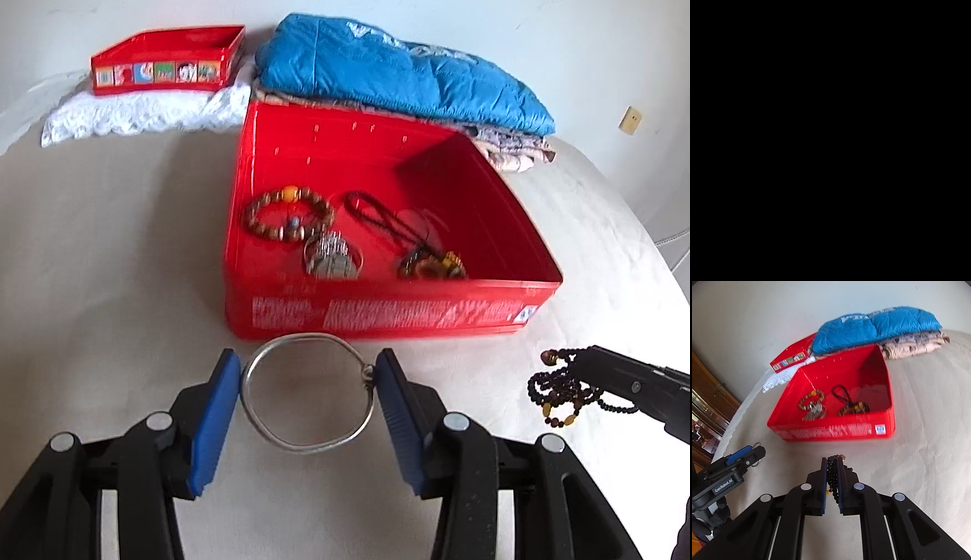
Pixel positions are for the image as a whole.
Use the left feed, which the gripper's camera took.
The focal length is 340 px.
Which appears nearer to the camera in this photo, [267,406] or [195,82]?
[267,406]

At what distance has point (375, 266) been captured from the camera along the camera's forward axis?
28.3 centimetres

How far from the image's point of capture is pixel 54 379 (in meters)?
0.16

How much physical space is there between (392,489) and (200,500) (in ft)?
0.36

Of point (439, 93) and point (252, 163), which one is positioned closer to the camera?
point (252, 163)

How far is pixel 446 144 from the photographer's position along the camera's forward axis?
37.0 centimetres

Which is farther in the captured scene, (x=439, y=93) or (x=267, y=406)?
(x=439, y=93)

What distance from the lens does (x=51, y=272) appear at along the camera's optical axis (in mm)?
202

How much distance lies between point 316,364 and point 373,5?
67.6 cm

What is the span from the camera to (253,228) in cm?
27.5

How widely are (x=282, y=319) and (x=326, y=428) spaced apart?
0.235 feet

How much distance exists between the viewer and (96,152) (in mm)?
309

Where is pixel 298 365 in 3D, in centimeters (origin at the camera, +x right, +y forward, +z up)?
(-2.9, 21.3, -5.5)

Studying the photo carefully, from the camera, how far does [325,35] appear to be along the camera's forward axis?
15.70 inches

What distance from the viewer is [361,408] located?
0.20m

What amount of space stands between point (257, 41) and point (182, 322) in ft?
2.03

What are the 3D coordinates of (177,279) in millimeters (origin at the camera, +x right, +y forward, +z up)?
(-123, 231, 0)
